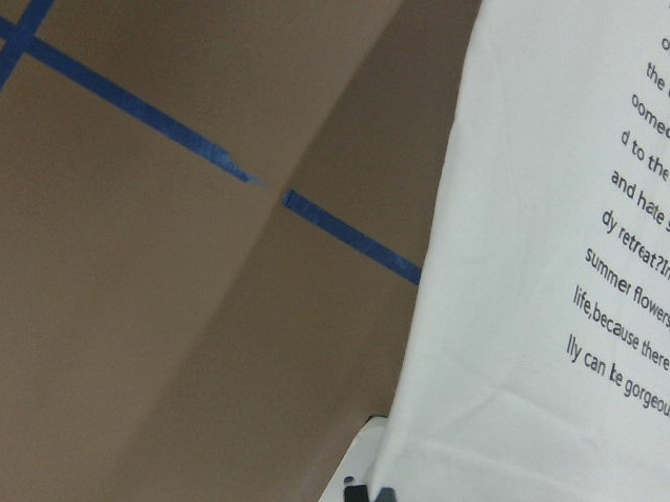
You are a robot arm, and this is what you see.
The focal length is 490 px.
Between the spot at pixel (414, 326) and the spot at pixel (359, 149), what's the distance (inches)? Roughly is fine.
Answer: Best guess: 5 inches.
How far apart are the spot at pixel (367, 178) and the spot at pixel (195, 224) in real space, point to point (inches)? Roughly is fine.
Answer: Just about 4 inches.
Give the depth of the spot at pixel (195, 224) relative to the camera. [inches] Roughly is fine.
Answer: Roughly 11 inches from the viewpoint.
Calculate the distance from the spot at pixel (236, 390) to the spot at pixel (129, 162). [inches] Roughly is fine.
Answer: Just about 6 inches.
